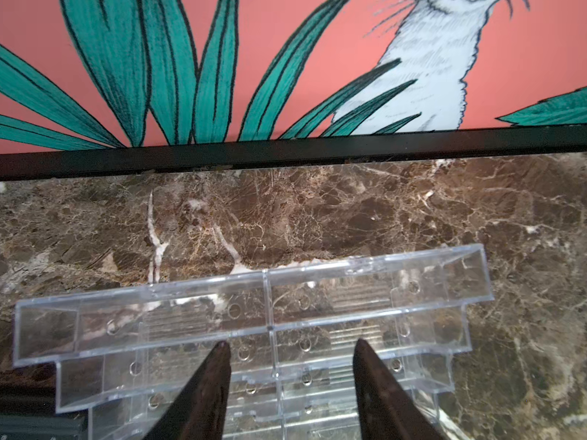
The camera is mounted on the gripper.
Estimate, in the real 3D scene, the distance from the spot at pixel 255,266 to the spot at pixel 45,258. (Unit: centimetres) No need to be exact. Approximately 17 centimeters
Estimate, in the real 3D scene, the distance from the spot at pixel 538,66 to the spot at pixel 268,101. (Unit: centimetres) No need to be exact. Approximately 21 centimeters
Estimate, in the real 3D scene, the distance from the spot at pixel 571,23 to the spot at pixel 164,144. (Unit: centimetres) No need to be exact. Approximately 32 centimeters
Given 38 centimeters, is the spot at pixel 164,144 nearer the camera than that? Yep
how far away is the spot at pixel 45,258 from the camera in this shot
(Unit: centimetres) No need to be exact. Approximately 19 centimeters
The spot at pixel 255,266 — depth? (Unit: centimetres) No need to be exact. Approximately 20 centimeters
If I'm looking through this camera, how far away is the spot at pixel 268,101? (Unit: centimetres) No need to be exact. Approximately 20 centimeters
Estimate the camera's range to the spot at pixel 538,66. (Unit: centimetres) No need to be exact. Approximately 19 centimeters
